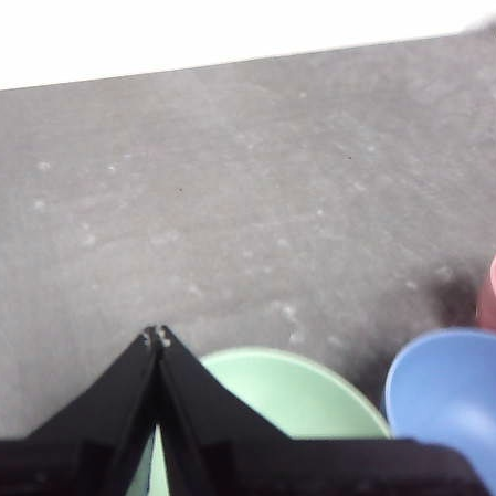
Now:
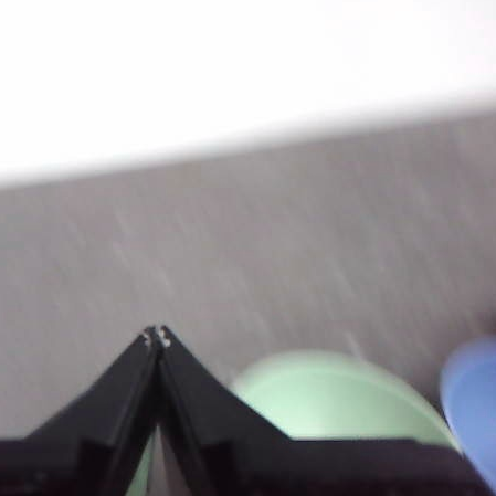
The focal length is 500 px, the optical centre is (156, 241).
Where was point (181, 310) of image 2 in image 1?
[111, 286]
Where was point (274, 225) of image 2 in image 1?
[215, 182]
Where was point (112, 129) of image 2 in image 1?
[34, 55]
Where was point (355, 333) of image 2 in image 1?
[295, 312]
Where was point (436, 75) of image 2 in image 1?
[389, 11]
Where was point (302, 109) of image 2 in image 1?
[248, 42]
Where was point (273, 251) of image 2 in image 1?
[213, 213]
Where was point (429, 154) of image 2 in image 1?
[377, 102]
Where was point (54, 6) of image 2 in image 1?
out of view
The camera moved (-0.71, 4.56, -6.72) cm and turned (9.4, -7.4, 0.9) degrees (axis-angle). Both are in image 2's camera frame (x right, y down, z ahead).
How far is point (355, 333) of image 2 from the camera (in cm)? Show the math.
Match in image 1: (295, 312)
Lens distortion: small
Without the rotation = (295, 312) rotated by (-9.4, 7.4, -0.9) degrees = (377, 401)
Shift in y = 401 - 333 = 68 px
Pixels from centre = 401 - 241 = 160 px
Depth = (focal length * move down - pixels from centre * move ahead) / shift = (500 * 4.56 - 160 * (-6.72)) / 68 = (2280 - (-1075.2)) / 68 = 3355.2 / 68 = 49.3 cm
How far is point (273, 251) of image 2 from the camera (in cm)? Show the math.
Match in image 1: (213, 213)
Lens distortion: small
Without the rotation = (213, 213) rotated by (-9.4, 7.4, -0.9) degrees = (280, 294)
Shift in y = 294 - 251 = 43 px
Pixels from centre = 294 - 241 = 53 px
Depth = (focal length * move down - pixels from centre * move ahead) / shift = (500 * 4.56 - 53 * (-6.72)) / 43 = (2280 - (-356.16)) / 43 = 2636.16 / 43 = 61.3 cm
